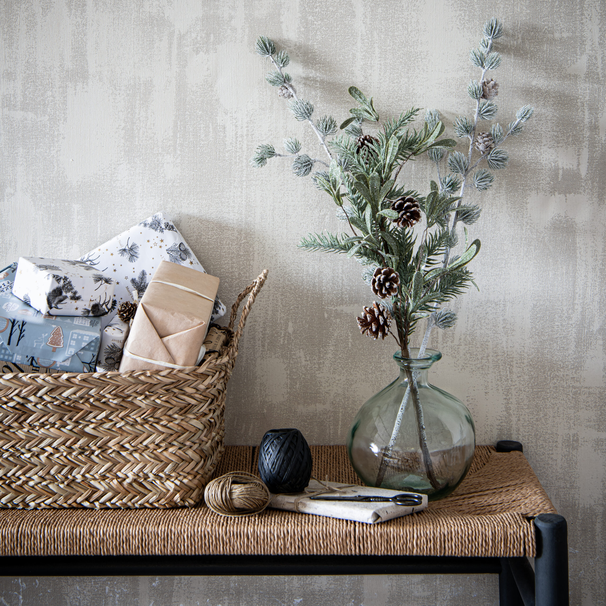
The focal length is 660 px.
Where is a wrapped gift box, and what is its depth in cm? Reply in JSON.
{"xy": [143, 258], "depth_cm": 110.7}
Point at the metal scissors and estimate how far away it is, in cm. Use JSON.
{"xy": [374, 499], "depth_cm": 88.9}
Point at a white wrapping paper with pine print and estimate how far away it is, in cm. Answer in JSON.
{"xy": [346, 506], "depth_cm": 86.8}
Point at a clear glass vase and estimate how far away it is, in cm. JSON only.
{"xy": [412, 433], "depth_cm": 94.3}
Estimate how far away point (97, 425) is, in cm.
89.6
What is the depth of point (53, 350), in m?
0.900
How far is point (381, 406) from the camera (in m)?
0.974
